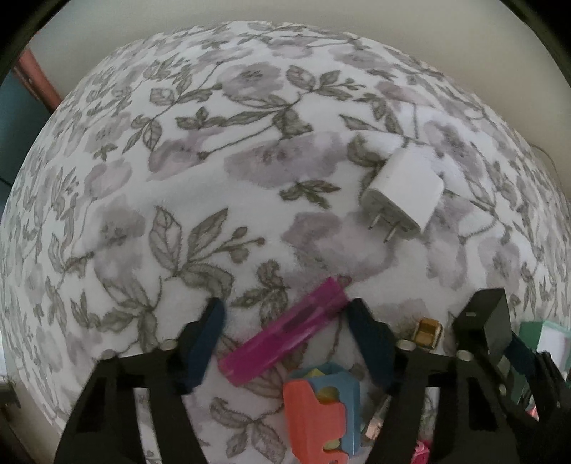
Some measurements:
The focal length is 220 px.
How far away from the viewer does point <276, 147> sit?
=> 127 mm
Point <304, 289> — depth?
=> 123 mm
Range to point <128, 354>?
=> 110 mm
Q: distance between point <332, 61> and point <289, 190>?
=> 183 mm
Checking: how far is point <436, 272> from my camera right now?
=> 124 mm
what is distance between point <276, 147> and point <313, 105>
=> 70 mm
